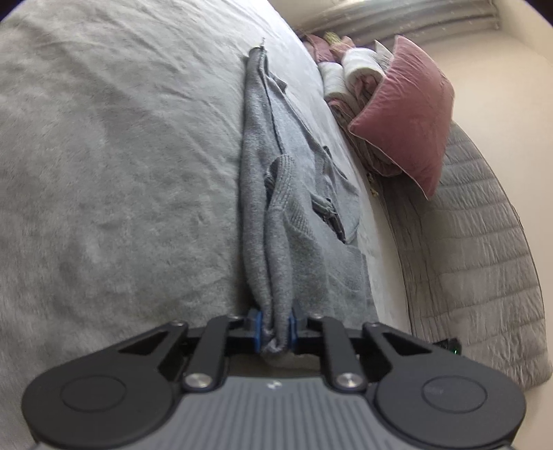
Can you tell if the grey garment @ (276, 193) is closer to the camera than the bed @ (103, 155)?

nope

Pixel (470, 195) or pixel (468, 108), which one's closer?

pixel (470, 195)

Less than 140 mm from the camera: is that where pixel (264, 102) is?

nope

